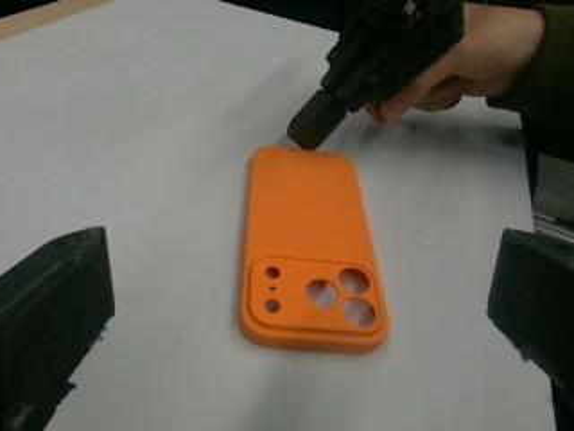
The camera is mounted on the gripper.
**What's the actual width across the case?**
0.075 m.

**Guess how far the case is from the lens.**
0.224 m.

